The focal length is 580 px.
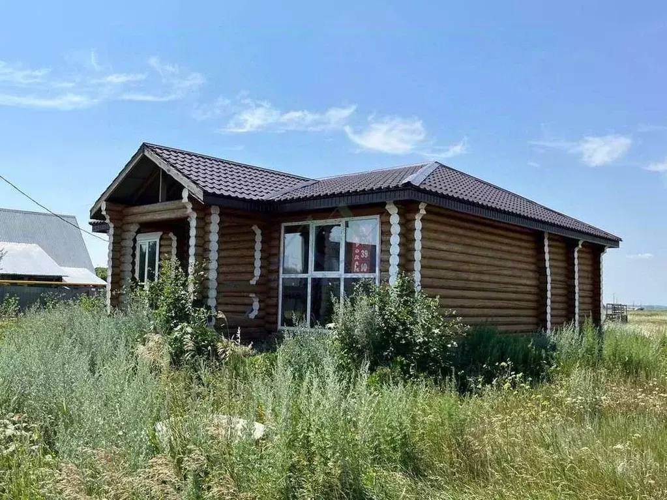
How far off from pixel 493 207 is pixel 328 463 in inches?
328

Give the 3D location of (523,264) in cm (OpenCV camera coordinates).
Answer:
(454, 36, 1374)

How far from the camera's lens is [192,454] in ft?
13.7

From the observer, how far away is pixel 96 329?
879 centimetres

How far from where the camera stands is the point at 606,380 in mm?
8344

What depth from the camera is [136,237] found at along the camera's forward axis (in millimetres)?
15727

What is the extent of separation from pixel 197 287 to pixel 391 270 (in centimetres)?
371

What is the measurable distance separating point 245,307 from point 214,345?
137 inches

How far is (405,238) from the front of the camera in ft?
33.9

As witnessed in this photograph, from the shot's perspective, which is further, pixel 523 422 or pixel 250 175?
pixel 250 175

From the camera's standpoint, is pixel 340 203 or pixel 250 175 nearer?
pixel 340 203

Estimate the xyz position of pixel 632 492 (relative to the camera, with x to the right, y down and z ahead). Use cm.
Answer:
(200, 162, 385)

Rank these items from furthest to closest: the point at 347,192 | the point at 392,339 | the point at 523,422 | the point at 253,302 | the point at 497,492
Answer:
the point at 253,302, the point at 347,192, the point at 392,339, the point at 523,422, the point at 497,492

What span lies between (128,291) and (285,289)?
384 centimetres

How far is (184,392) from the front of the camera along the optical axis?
5.50 metres

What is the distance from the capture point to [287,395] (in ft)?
14.6

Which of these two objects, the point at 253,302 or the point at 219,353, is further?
the point at 253,302

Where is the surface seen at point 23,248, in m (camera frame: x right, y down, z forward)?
(-17.55, -0.11, 32.62)

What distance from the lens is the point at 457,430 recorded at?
4969 millimetres

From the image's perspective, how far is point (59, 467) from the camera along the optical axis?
416 centimetres

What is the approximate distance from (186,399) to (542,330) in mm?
10921

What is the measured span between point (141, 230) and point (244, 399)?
11379 mm

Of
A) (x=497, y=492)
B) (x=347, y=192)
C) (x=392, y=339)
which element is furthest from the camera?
(x=347, y=192)
